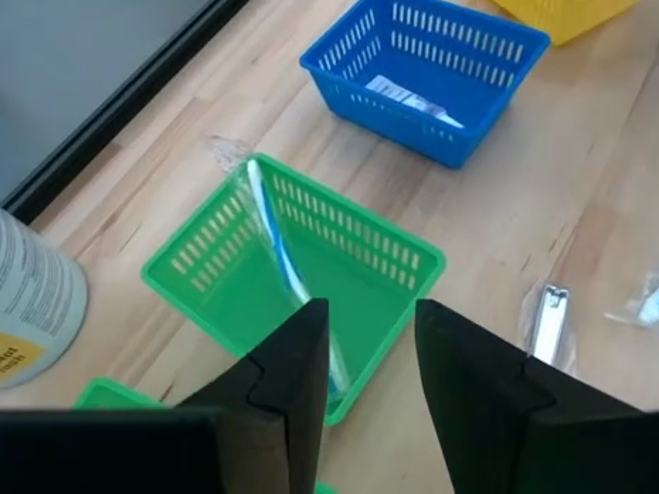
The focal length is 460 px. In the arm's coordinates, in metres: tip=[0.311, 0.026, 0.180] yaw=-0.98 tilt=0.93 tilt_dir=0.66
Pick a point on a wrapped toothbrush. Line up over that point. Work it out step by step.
Wrapped toothbrush: at (277, 247)
Going straight down, the gripper lands at: (385, 449)
Offset right in the picture ~ -0.060 m
Offset up in the picture ~ 0.111 m
Picture right, in the arm's axes = (cos(yaw), sin(yaw)) = (cos(-0.98), sin(-0.98)) = (0.557, -0.830)
Picture up, in the arm's axes = (-sin(yaw), cos(yaw)) = (0.830, 0.557)
Move = offset right * picture right + offset up * picture up = -0.060 * (0.557, -0.830) + 0.111 * (0.830, 0.557) = (0.059, 0.112) m
Goal = tip + move = (0.311, 0.026) + (0.059, 0.112) = (0.370, 0.138) m
Length of the move = sqrt(0.059**2 + 0.112**2) = 0.127 m
Lined up before moving (within 0.02 m)? 0.127 >= 0.02, so no
